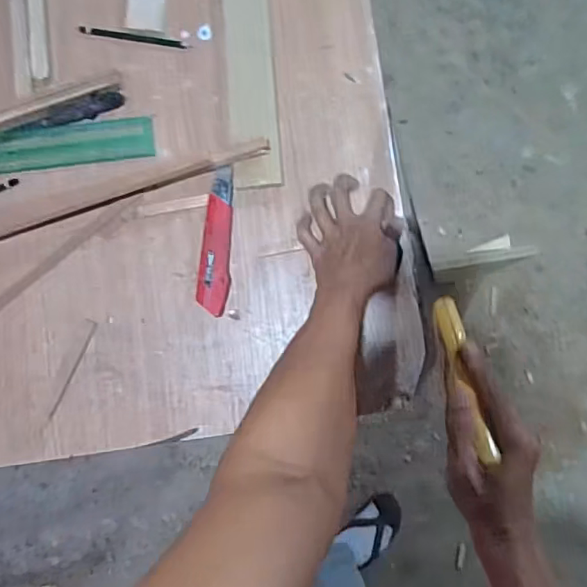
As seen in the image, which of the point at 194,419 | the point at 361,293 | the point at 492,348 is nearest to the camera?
the point at 361,293

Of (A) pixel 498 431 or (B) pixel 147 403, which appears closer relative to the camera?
(A) pixel 498 431

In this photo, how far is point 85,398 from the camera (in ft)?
2.014

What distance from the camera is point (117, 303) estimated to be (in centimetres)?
61.9

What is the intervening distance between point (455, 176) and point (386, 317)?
87.6cm

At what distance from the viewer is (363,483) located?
4.191 feet

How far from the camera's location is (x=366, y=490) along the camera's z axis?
1278mm

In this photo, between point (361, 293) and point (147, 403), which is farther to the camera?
point (147, 403)

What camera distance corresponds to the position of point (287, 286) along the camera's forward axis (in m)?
0.603

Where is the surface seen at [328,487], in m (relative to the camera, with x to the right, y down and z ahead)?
(0.022, 0.116, 0.325)

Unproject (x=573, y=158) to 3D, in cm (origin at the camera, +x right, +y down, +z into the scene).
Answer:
(71.3, -34.5, 128.0)

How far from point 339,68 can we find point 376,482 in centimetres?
98.8

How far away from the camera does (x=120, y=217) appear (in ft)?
2.047

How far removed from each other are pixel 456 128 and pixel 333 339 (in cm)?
109.4

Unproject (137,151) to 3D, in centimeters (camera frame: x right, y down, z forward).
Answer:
(-17.8, -16.5, 62.6)

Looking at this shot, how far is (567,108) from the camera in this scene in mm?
1272

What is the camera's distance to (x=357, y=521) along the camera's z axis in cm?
125.4

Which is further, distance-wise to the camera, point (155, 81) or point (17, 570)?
point (17, 570)

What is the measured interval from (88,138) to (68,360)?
0.828 ft

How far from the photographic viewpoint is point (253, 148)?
0.578 m

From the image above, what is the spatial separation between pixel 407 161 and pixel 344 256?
916mm

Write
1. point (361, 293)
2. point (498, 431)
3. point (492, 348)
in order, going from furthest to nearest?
point (492, 348), point (361, 293), point (498, 431)

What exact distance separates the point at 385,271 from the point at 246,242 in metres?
0.171
